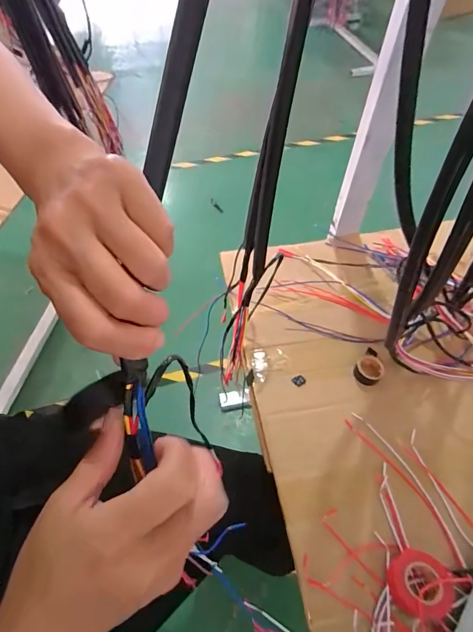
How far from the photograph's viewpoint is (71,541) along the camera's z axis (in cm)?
15.9

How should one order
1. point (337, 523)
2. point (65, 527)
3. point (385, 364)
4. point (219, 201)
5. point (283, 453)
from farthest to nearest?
point (219, 201) > point (385, 364) > point (283, 453) > point (337, 523) > point (65, 527)

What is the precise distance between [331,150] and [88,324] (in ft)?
6.725

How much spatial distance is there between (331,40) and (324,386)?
258.6 cm

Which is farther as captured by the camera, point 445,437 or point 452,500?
point 445,437

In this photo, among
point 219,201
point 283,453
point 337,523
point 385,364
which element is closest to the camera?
point 337,523

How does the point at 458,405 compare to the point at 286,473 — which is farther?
the point at 458,405

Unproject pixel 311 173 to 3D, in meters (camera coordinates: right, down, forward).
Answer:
(0.377, -0.709, 1.987)

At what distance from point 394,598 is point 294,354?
29.9 cm

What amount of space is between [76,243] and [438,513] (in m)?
0.458

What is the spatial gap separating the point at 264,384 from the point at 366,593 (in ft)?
0.850

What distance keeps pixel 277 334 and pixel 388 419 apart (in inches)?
7.37

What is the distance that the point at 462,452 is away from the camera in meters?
0.445

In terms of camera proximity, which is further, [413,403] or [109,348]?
[413,403]

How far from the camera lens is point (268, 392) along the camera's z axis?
49.2cm

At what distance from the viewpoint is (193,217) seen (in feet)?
5.520

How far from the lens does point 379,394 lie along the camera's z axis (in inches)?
19.08

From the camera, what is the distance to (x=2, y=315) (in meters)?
1.085

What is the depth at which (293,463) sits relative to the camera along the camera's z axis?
0.429m

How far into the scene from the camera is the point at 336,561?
0.363 m

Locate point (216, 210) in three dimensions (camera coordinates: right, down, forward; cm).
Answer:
(-9.6, -46.5, 172.0)

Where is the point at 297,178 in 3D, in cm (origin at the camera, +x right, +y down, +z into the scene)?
(30.9, -68.8, 199.2)

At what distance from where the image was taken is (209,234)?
1670mm
